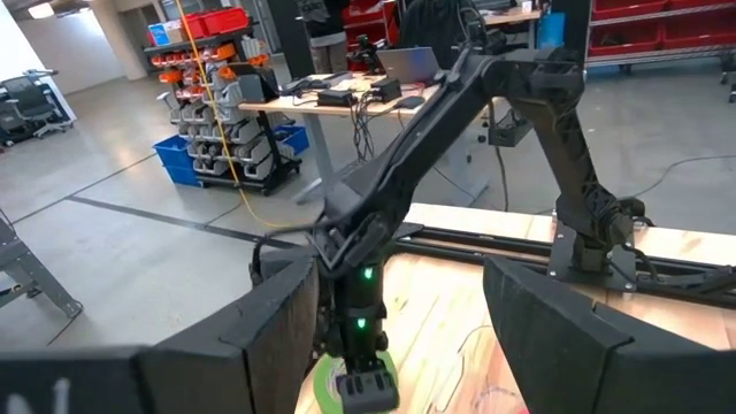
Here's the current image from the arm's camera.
distance from camera to the point at (205, 43)? 8.5 feet.
How far into the scene is the point at (101, 189), counting from the camera? 13.1 feet.
What distance separates the point at (140, 62) from the camera? 20.6 feet.
What's the depth of the point at (500, 112) in this frame? 5.9 feet.
Taking depth into account, what's the distance between the point at (58, 133) and the point at (500, 112)? 22.5 feet.
From the point at (101, 189), how far is the point at (641, 53)? 18.9 feet.
is the point at (115, 40) further away than 9 feet from cam Yes.
Checking: how far is the point at (58, 133) from my camera right now? 18.9 feet.
